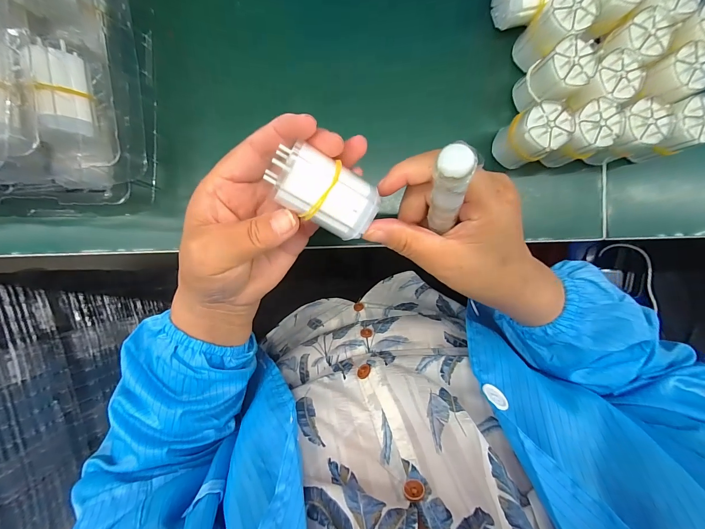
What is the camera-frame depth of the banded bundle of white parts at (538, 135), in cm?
26.4
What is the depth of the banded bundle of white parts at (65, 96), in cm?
21.0
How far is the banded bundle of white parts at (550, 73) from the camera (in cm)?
26.3
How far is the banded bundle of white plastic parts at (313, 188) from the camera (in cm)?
17.9
